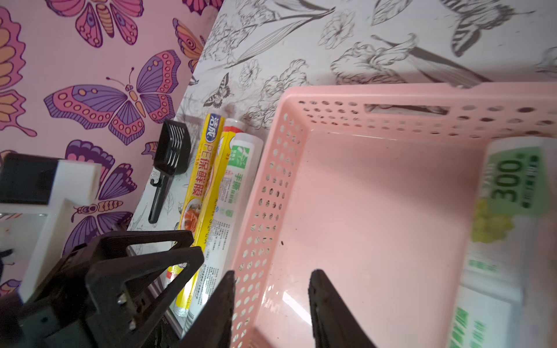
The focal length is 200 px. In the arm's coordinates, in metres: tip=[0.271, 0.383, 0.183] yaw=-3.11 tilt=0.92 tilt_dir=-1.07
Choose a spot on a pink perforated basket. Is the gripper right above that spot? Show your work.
Pink perforated basket: at (360, 206)
Spot straight below the gripper: (346, 258)
Offset right in the image: about 0.024 m
Offset up in the image: about 0.056 m
Image right, in the arm's axes = (cos(yaw), sin(yaw)) = (cos(-3.11), sin(-3.11)) = (-1.000, -0.032)
Image up, in the arm's axes = (-sin(yaw), cos(yaw)) = (0.032, -1.000)
Move = offset right * image right + offset up * image up = 0.024 * (-1.000, -0.032) + 0.056 * (0.032, -1.000) = (-0.022, -0.057) m
Target = tip + move = (0.271, 0.383) + (-0.022, -0.057) = (0.249, 0.326) m
Distance to move = sqrt((-0.022)^2 + (-0.057)^2) = 0.061 m
Lined up (within 0.02 m)? 0.061 >= 0.02, so no
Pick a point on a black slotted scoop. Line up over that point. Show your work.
Black slotted scoop: at (171, 161)
Spot straight below the gripper: (346, 258)
Offset right in the image: about -0.351 m
Offset up in the image: about 0.173 m
Image right, in the arm's axes = (cos(yaw), sin(yaw)) = (cos(-3.11), sin(-3.11)) = (-1.000, -0.032)
Image up, in the arm's axes = (-sin(yaw), cos(yaw)) = (0.032, -1.000)
Move = offset right * image right + offset up * image up = -0.351 * (-1.000, -0.032) + 0.173 * (0.032, -1.000) = (0.357, -0.162) m
Target = tip + move = (0.271, 0.383) + (0.357, -0.162) = (0.628, 0.221) m
Distance to move = sqrt(0.357^2 + (-0.162)^2) = 0.392 m
Lined up already (within 0.02 m)? 0.392 >= 0.02, so no
